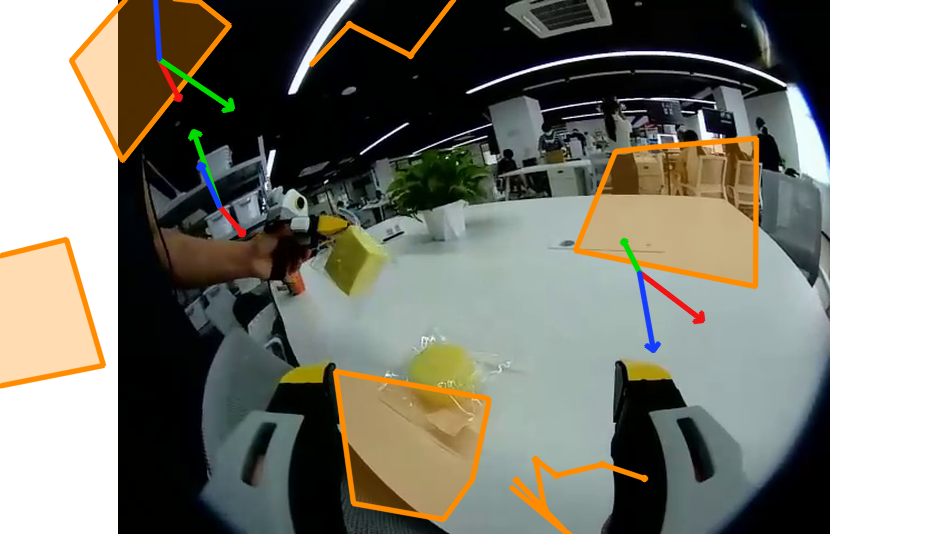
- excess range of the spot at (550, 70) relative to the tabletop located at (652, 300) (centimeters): 304.7
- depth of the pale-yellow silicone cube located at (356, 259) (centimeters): 29.5
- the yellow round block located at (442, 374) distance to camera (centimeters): 23.9
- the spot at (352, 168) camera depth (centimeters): 536.7
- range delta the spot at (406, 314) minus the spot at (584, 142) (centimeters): -426.6
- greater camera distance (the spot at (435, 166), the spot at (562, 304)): spot at (435, 166)
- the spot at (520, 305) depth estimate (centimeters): 39.2
